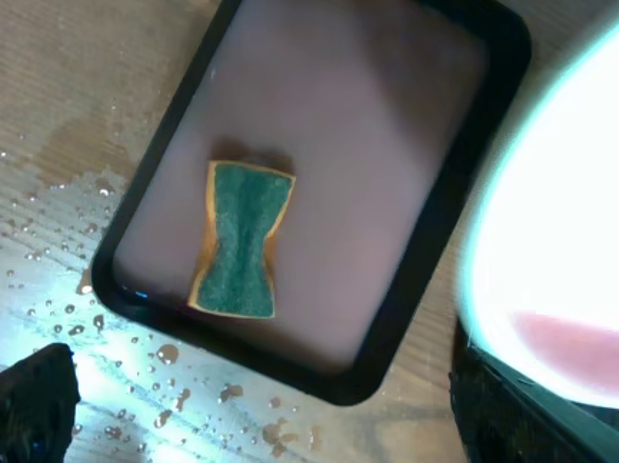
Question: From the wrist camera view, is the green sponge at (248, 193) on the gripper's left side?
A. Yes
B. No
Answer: A.

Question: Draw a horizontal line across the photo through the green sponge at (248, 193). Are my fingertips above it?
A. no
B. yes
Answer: A.

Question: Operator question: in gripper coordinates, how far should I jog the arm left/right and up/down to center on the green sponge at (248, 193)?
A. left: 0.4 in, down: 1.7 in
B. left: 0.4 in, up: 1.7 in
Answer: A.

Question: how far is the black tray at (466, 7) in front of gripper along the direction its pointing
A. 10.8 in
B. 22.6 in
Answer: A.

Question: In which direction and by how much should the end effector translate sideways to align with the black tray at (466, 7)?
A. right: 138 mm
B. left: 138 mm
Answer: A.

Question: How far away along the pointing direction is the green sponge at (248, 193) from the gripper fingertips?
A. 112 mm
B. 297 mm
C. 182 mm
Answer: C.

